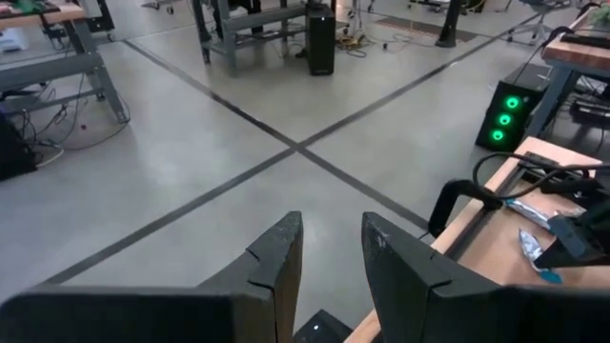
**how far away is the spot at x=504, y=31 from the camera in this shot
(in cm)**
445.8 cm

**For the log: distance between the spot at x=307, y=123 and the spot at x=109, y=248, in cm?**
163.9 cm

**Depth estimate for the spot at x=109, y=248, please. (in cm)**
159.7 cm

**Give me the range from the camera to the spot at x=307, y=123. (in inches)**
101.4 in

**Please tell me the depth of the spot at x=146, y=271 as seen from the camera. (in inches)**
58.6 in

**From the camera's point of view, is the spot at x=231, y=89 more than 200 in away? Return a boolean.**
false

